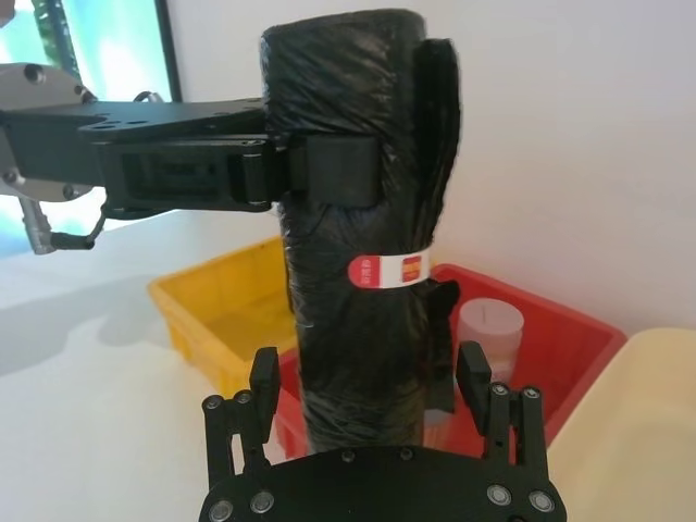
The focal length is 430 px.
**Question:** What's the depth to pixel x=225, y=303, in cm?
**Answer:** 47.1

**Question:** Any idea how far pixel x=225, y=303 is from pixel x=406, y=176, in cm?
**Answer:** 38.6

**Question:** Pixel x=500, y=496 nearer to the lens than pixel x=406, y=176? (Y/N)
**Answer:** Y.

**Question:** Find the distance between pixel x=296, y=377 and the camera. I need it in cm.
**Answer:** 32.6

